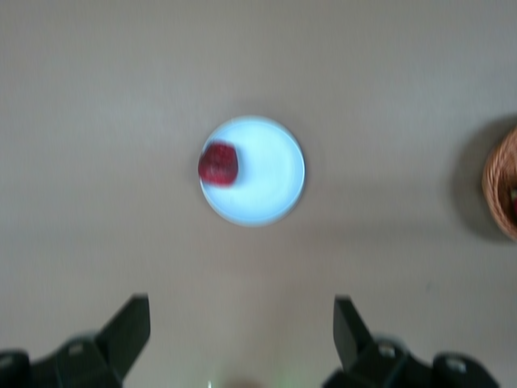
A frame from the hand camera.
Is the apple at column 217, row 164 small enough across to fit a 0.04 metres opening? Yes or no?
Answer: no
